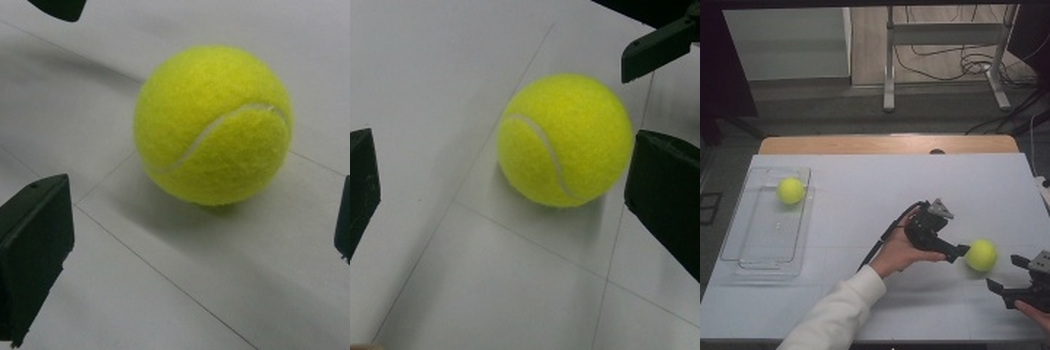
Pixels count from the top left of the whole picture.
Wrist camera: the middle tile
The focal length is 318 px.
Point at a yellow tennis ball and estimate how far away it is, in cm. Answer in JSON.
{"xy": [565, 137], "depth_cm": 13.2}
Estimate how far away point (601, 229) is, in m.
0.181
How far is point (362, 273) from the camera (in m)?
0.145
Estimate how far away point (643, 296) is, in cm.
16.7
